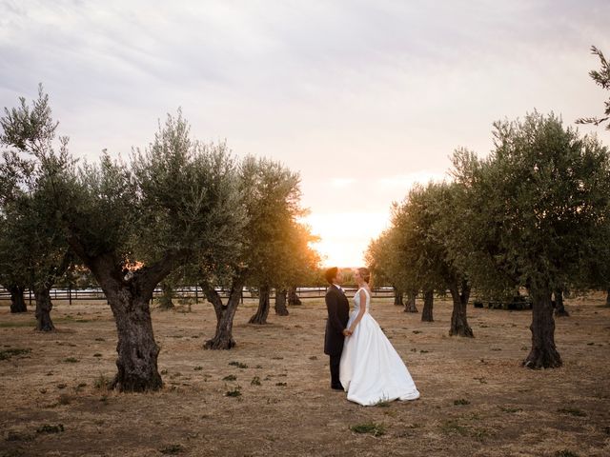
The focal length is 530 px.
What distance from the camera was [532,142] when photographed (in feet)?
66.1

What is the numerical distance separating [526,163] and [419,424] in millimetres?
11711

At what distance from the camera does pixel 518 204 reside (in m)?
18.9

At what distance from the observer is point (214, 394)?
52.0 feet

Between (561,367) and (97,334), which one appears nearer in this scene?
(561,367)

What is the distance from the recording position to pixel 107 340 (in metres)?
30.8

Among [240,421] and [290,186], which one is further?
[290,186]

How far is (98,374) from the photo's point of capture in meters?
19.3

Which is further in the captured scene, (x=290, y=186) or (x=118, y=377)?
(x=290, y=186)

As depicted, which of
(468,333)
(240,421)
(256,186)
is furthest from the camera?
(468,333)

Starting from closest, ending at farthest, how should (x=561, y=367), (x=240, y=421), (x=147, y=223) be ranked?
(x=240, y=421) → (x=147, y=223) → (x=561, y=367)

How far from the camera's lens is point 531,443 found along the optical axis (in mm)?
10680

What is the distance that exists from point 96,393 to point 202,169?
743 centimetres

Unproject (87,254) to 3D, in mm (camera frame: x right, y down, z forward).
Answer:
(-6492, 781, 15750)

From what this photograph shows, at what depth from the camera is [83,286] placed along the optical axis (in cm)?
2825

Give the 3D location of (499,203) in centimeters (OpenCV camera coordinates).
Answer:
(719, -93, 1948)

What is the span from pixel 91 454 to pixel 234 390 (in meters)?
6.43

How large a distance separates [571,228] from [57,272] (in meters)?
28.0

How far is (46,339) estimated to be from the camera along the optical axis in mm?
30859

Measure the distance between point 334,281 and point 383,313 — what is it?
4193 centimetres

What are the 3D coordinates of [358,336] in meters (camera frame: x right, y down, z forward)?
(1.52, 3.04, 14.87)

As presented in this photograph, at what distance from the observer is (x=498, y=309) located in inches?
2362

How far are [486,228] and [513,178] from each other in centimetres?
208
